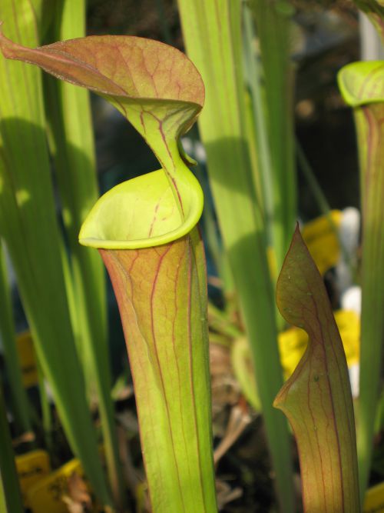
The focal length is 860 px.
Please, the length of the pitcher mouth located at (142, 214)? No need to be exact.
~5 centimeters
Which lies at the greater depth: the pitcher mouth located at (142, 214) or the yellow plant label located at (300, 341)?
the yellow plant label
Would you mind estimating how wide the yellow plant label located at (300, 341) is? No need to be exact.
~5 centimeters
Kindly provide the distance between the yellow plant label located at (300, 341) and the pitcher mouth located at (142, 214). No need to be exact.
~23 centimeters
